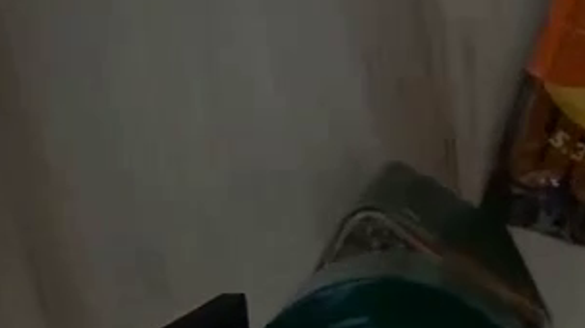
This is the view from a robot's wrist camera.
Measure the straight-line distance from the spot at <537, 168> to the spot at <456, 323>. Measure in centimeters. 10.8
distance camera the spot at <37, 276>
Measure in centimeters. 21.5
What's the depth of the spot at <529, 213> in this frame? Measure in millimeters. 176
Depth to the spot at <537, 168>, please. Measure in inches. 6.8
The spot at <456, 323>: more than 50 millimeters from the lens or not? Yes.
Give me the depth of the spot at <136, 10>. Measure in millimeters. 198
